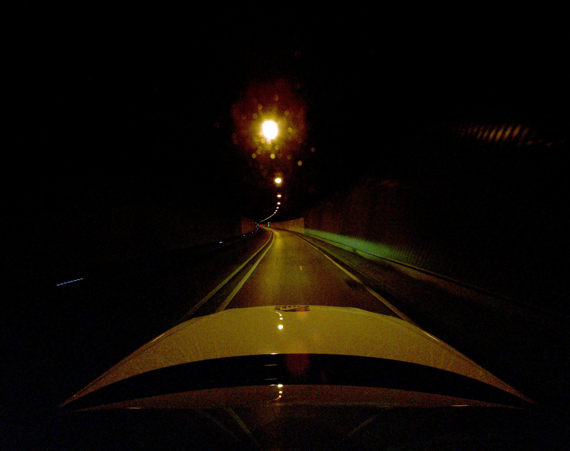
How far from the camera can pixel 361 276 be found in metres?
6.11

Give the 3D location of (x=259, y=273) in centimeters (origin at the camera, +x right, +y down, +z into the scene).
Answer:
(-93, 153, 677)

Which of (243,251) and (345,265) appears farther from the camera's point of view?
(243,251)

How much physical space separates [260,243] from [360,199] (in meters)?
10.3

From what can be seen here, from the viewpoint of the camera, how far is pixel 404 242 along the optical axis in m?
5.92

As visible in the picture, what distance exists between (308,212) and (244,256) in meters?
18.9

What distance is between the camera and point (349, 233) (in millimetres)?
11115

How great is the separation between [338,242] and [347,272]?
7.14 metres

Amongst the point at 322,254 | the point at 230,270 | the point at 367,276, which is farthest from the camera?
the point at 322,254

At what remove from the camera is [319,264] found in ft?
26.6

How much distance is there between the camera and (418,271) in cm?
537

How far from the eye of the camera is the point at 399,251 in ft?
20.2

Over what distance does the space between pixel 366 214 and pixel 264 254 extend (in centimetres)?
548

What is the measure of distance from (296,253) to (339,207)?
14.4 ft

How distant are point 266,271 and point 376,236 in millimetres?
4155

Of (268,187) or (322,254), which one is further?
(268,187)

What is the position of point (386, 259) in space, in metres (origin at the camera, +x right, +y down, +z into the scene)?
(3.25, 1.18, 7.12)

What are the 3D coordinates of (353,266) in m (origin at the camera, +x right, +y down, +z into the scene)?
(2.25, 1.46, 7.41)

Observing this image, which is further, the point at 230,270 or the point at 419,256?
the point at 230,270

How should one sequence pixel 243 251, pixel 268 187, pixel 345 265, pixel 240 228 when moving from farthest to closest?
pixel 240 228, pixel 268 187, pixel 243 251, pixel 345 265

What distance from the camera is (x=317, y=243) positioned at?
16231 millimetres

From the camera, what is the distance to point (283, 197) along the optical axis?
24891 millimetres

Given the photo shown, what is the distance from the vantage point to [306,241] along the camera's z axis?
19.3 metres
